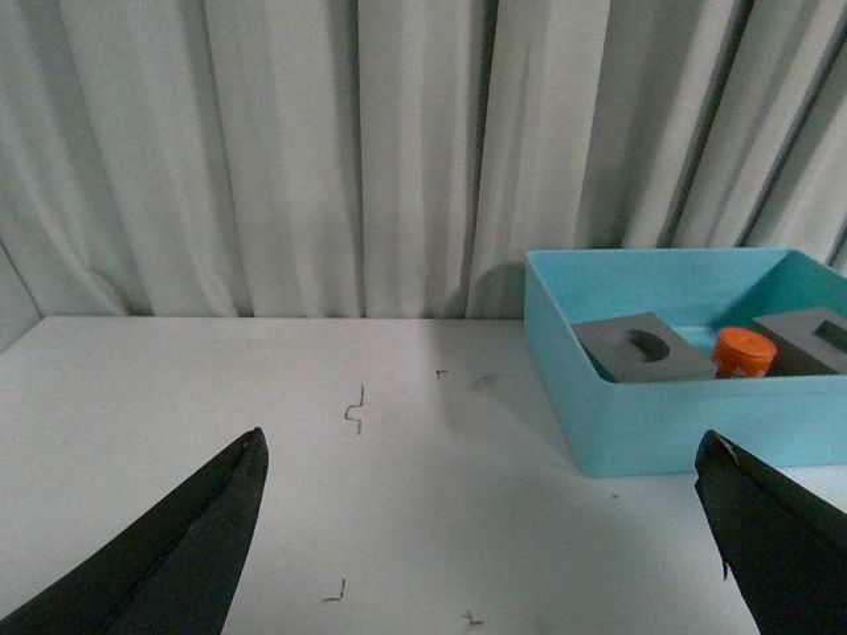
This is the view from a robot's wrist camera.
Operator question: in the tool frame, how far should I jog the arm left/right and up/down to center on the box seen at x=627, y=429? right: 148 mm, then down: 201 mm
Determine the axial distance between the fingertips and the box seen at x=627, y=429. 232 mm
